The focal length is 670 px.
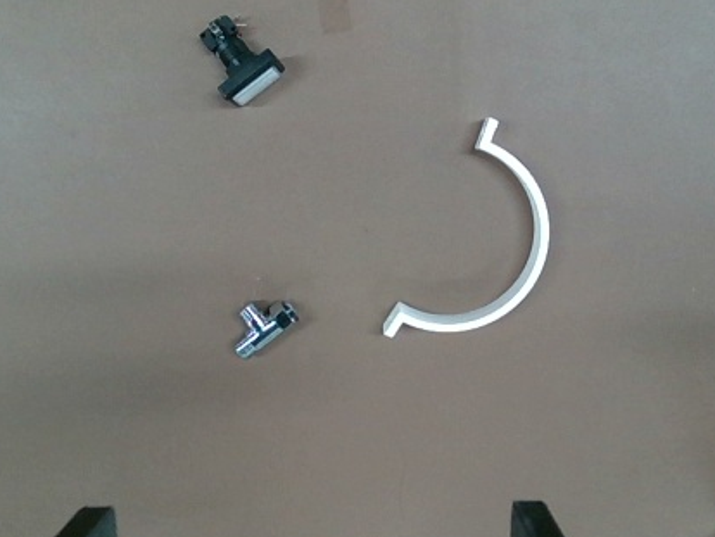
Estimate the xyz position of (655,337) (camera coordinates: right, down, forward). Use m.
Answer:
(0.252, 0.058, 0.564)

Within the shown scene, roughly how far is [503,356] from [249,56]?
321 millimetres

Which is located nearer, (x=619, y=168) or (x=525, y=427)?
(x=619, y=168)

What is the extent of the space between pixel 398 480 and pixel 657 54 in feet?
1.36

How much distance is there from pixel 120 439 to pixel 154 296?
0.446 ft

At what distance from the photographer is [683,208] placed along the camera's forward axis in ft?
1.78

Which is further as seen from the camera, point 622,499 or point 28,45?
point 622,499

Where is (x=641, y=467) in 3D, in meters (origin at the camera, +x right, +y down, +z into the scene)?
(0.250, 0.175, 0.586)

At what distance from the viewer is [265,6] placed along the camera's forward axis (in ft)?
1.71

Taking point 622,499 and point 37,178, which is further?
point 622,499

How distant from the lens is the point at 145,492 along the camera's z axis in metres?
0.60

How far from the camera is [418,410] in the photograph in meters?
0.58

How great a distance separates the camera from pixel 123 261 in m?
0.56

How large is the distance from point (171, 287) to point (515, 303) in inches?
11.26

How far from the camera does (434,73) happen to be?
20.76 inches

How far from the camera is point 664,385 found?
0.57 metres

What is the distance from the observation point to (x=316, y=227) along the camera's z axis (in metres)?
0.55

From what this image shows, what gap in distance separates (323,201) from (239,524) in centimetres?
30.2

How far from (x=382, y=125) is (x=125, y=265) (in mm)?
244

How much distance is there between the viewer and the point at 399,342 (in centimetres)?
56.9

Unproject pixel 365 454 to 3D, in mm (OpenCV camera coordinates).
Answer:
(7, 164, 589)
